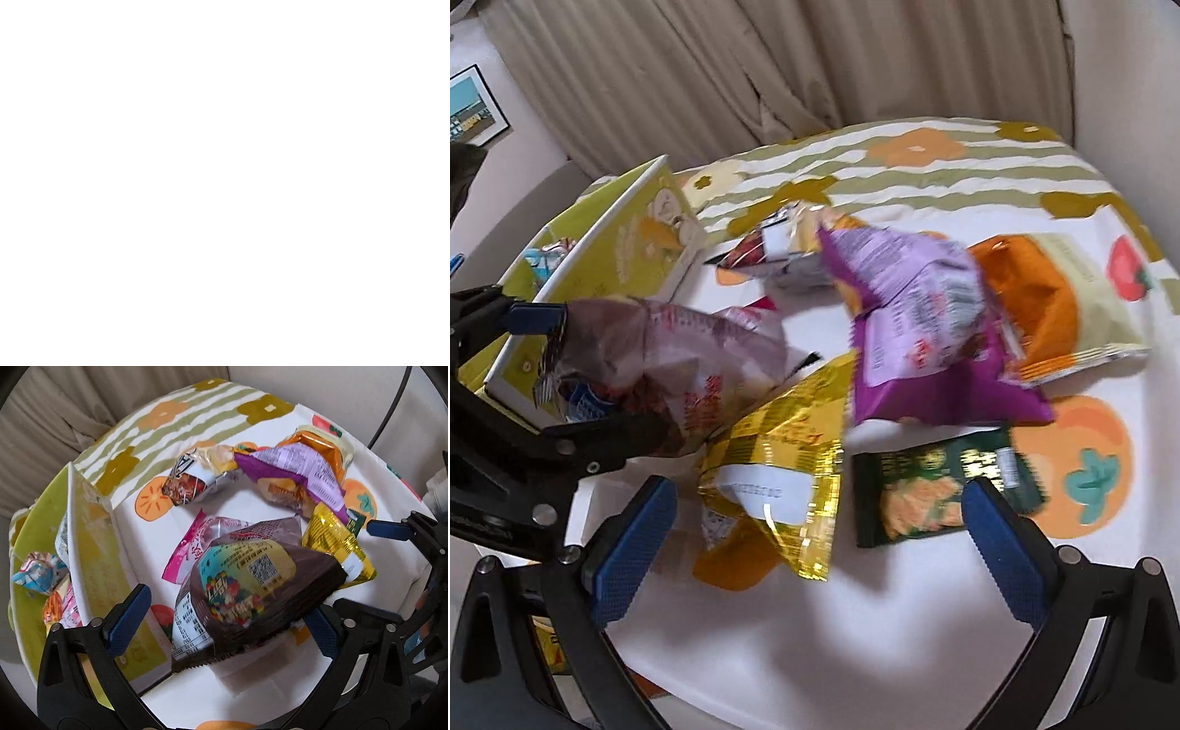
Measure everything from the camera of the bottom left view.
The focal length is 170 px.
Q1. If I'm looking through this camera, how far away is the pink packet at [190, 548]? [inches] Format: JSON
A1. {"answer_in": 7.1}

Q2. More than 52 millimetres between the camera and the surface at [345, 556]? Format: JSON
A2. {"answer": true}

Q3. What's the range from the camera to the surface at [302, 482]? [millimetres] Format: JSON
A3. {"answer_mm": 154}

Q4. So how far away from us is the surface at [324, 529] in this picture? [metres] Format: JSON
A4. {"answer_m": 0.129}

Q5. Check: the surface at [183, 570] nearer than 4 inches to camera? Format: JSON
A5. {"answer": false}

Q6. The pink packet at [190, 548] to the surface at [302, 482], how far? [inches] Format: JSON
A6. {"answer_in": 5.3}

